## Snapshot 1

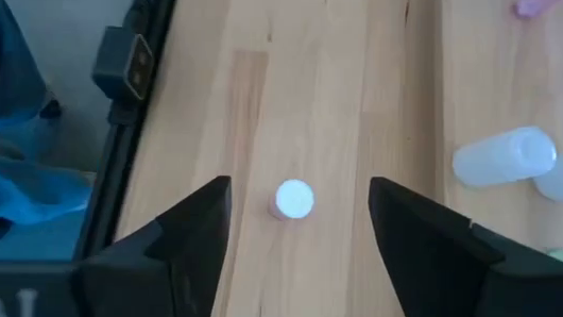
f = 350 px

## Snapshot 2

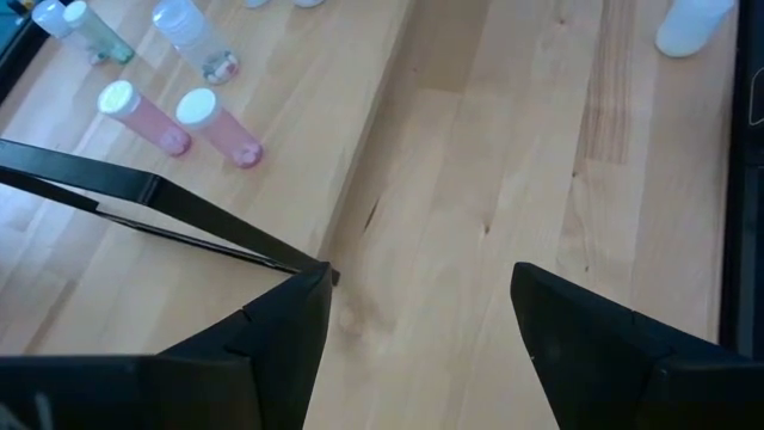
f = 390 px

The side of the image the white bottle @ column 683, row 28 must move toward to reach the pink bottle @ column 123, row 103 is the left.
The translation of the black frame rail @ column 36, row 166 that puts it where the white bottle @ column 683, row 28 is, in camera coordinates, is 34.4 cm to the right, 11.7 cm up and 13.2 cm forward.
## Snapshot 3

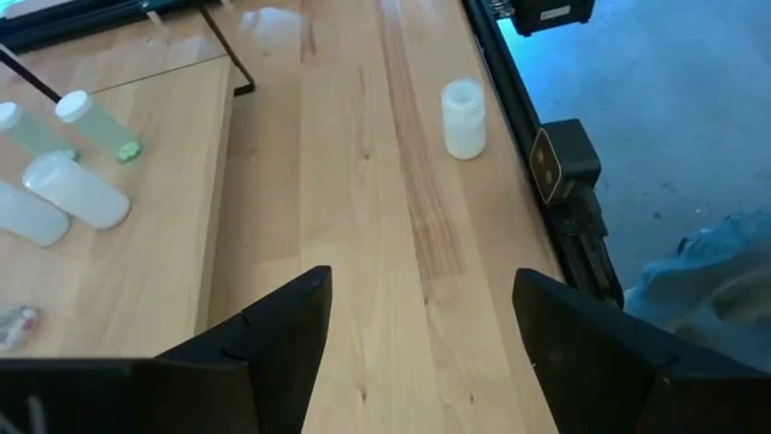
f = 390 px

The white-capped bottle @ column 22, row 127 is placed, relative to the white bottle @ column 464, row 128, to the left in this shot.
